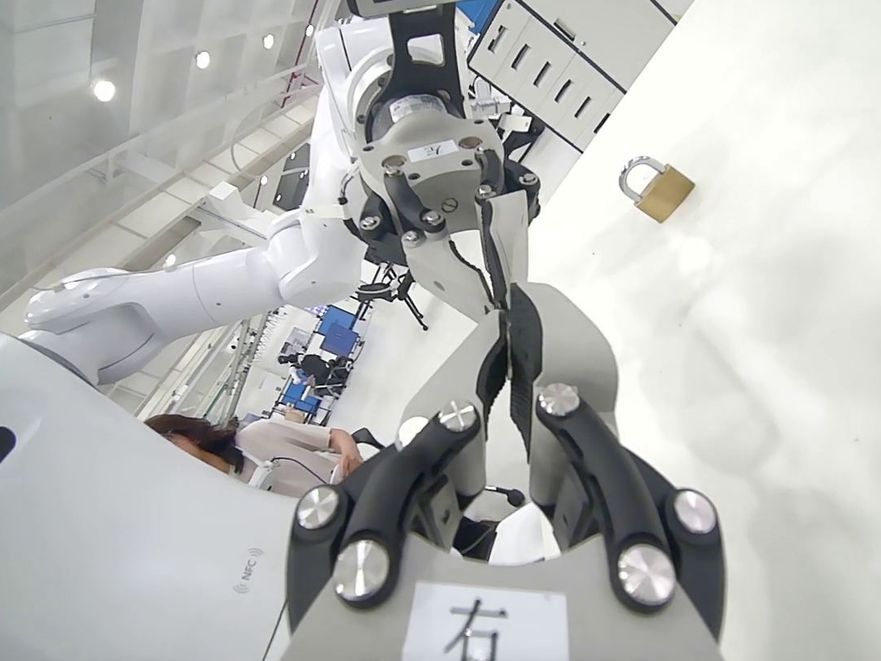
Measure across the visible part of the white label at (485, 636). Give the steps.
Physical span ≈ 2.2 cm
Endpoints: (407, 630), (568, 644)
Span in the image = sqrt((568 - 407)^2 + (644 - 630)^2) = 162 px
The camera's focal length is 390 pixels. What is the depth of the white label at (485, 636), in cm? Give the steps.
Distance from the camera = focal length * physical span / span in the image = 390 * 2.2 / 162 = 5.3 cm
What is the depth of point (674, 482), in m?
0.23
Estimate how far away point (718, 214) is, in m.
0.29
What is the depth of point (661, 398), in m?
0.27
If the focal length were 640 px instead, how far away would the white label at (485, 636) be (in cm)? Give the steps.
Distance from the camera = focal length * physical span / span in the image = 640 * 2.2 / 162 = 8.7 cm
